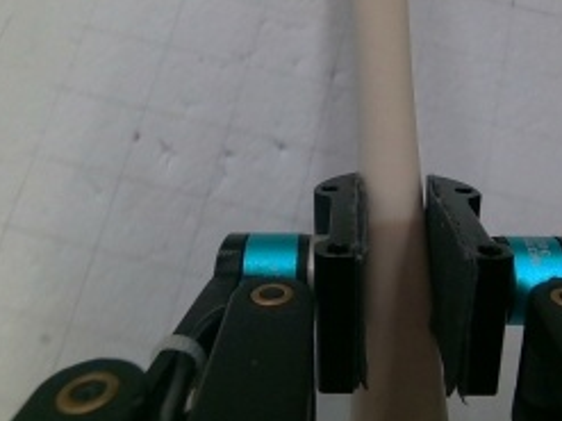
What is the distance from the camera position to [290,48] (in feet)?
0.462

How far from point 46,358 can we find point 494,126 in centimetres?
12.9

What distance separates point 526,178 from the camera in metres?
0.126

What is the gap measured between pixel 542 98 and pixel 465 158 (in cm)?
3.0

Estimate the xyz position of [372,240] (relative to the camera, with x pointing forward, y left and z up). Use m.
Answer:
(0.085, -0.016, -0.005)

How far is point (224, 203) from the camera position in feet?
0.433

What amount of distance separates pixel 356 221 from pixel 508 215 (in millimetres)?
69

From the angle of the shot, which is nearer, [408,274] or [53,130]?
[408,274]

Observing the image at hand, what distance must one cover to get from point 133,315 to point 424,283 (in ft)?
0.252

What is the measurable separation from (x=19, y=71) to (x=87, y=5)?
0.088 feet

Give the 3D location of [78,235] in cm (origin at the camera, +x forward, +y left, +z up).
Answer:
(13.3, 5.1, -0.6)

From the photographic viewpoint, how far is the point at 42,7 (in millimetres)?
150

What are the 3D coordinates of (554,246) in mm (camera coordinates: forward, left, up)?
(69, -41, -6)

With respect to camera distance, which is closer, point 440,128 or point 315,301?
point 315,301

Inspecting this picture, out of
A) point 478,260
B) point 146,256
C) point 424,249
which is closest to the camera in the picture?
point 478,260

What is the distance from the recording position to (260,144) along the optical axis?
135 mm

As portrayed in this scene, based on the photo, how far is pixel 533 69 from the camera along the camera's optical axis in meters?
0.133

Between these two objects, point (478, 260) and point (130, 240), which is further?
point (130, 240)

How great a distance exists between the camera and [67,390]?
5.6cm

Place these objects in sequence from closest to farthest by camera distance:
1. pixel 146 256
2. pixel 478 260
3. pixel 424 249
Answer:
pixel 478 260 → pixel 424 249 → pixel 146 256

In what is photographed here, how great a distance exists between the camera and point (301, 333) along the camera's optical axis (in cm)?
5.7

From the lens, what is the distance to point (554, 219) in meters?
0.123
